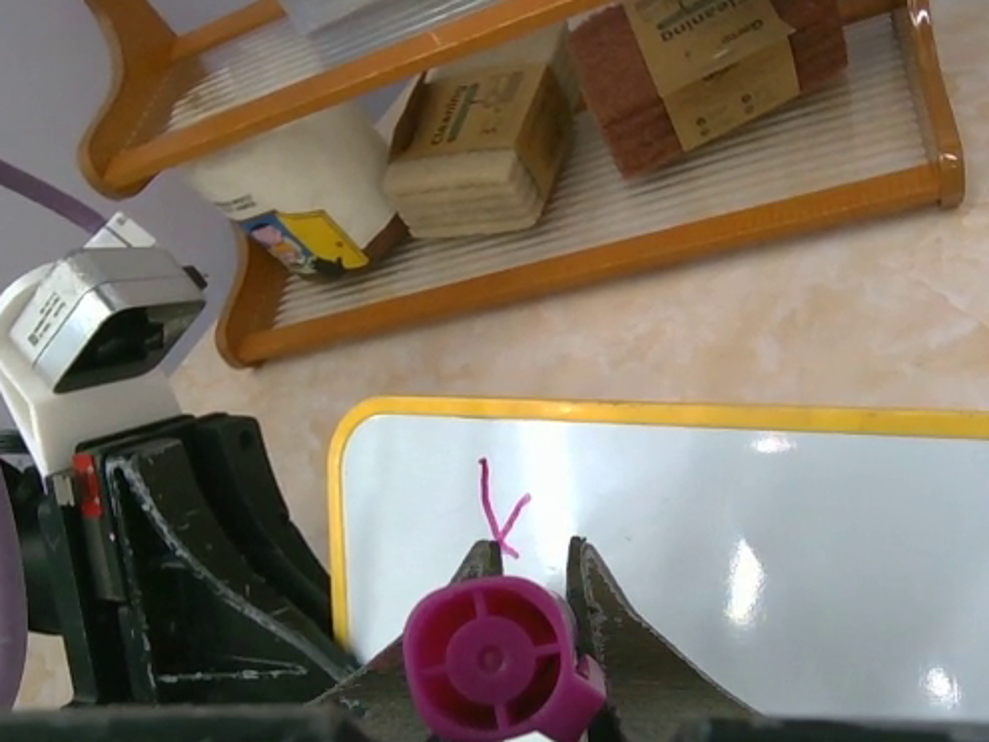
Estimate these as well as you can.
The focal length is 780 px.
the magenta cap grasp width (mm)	15
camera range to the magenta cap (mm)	73
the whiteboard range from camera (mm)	172
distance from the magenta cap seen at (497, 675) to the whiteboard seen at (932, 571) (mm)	132
